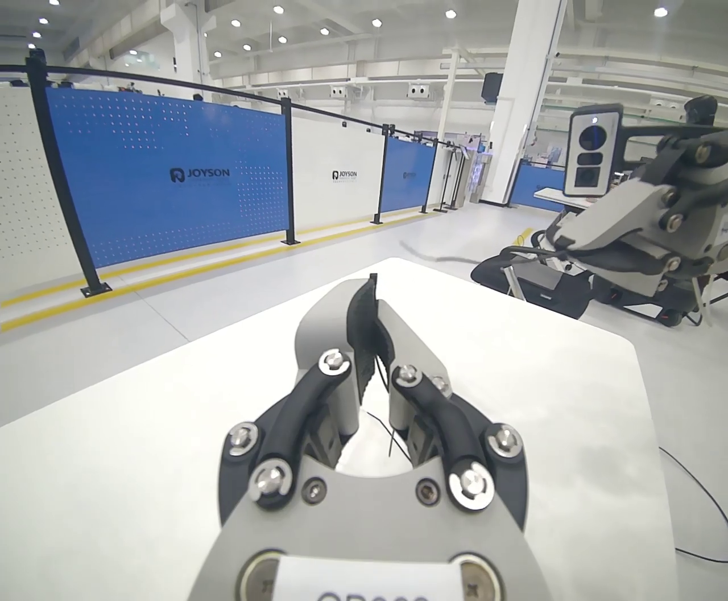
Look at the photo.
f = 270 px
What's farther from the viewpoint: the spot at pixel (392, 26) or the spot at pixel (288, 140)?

The spot at pixel (392, 26).

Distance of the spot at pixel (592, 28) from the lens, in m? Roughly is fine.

3.5 m.

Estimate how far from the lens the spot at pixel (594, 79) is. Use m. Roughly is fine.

3.9 m.

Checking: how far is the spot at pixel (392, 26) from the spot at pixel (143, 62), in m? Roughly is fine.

4.3 m.

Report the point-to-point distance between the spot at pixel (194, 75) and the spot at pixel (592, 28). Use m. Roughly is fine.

6.0 m.

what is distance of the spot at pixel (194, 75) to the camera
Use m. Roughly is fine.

3.9 m.

